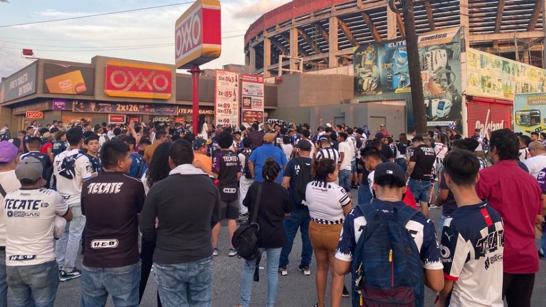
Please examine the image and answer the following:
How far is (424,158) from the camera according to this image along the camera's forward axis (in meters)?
7.55

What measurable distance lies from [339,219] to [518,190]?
1.75 meters

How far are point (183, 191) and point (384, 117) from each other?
26.3 meters

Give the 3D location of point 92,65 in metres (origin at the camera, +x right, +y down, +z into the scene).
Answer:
(-11.87, -5.81, 23.78)

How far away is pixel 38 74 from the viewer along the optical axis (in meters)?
22.3

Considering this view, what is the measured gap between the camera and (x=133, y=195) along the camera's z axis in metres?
3.04

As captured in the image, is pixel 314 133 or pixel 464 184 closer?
pixel 464 184

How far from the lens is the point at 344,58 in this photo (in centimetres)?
4603

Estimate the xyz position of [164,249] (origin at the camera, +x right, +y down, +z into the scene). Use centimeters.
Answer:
(-88, 78, 294)

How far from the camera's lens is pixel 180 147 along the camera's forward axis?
123 inches

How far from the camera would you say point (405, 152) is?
13.1 metres

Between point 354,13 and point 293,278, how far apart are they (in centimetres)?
4144

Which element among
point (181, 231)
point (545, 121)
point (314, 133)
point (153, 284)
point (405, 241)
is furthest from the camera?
point (314, 133)

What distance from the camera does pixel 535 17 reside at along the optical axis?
133 ft

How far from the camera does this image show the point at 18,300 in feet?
10.1

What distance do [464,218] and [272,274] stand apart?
2.34m

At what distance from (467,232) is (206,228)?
1.97 m

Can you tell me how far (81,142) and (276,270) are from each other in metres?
3.78

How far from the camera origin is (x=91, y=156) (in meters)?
5.73

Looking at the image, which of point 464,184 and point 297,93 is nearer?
point 464,184

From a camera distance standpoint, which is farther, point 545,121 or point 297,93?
point 297,93

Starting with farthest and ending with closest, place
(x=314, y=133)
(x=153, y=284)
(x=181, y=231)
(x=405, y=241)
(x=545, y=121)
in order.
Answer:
(x=314, y=133)
(x=545, y=121)
(x=153, y=284)
(x=181, y=231)
(x=405, y=241)

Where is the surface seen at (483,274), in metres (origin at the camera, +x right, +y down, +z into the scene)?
(1.40, 0.80, 2.41)
